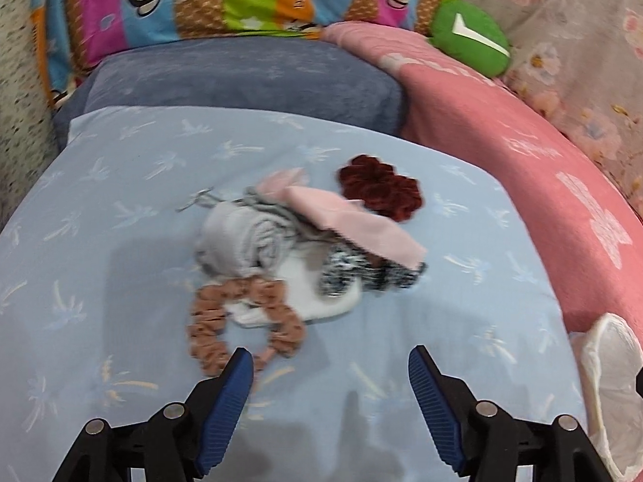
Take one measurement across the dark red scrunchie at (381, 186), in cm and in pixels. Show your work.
True size ≈ 8.8 cm
Opposite edges: (341, 167), (420, 207)
Size in pixels = sqrt((420 - 341)^2 + (207 - 167)^2) = 89 px
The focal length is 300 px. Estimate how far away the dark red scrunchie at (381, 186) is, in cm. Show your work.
Depth = focal length * true size / size in pixels = 300 * 8.8 / 89 = 29.7 cm
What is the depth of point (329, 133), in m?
0.36
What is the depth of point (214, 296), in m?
0.18
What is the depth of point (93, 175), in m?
0.24
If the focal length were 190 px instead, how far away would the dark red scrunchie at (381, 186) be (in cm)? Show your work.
Depth = focal length * true size / size in pixels = 190 * 8.8 / 89 = 18.8 cm
